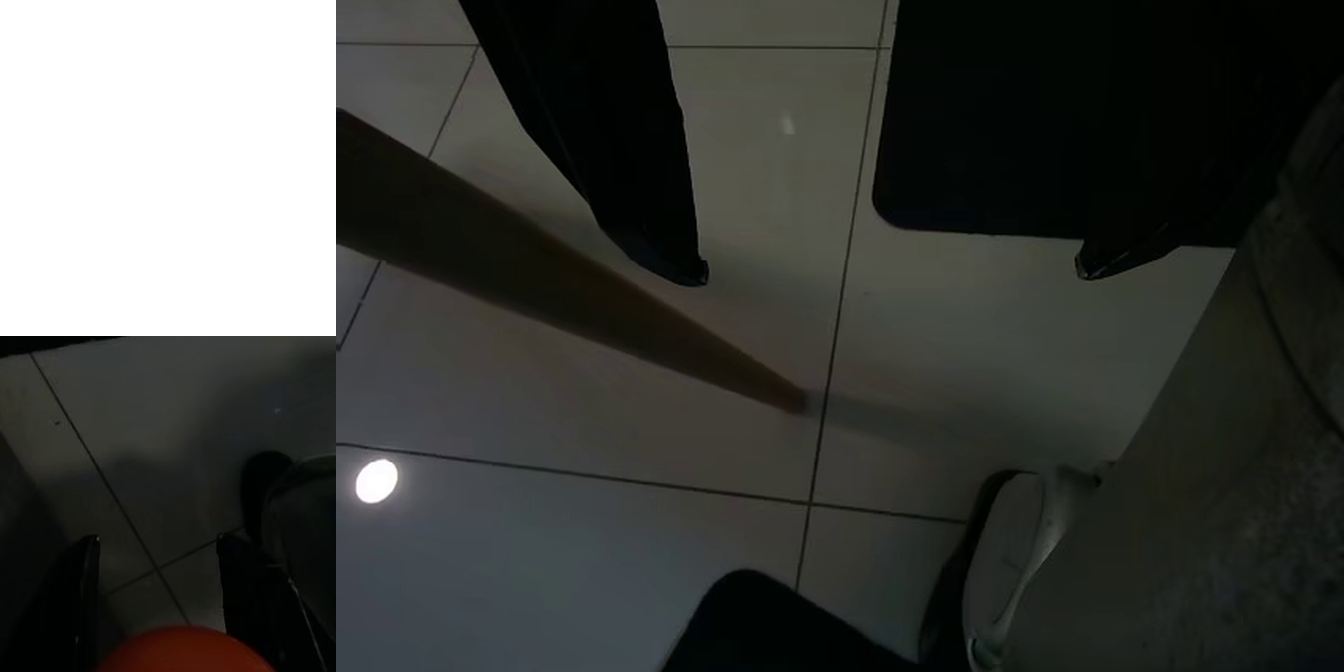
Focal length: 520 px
Relative to the camera, the point at (x=17, y=450) sits at a depth of 64.8 cm.
Of the point at (x=112, y=601) and the point at (x=180, y=649), the one with the larger depth is the point at (x=112, y=601).
In camera coordinates, the point at (x=124, y=607) has a depth of 71.8 cm.
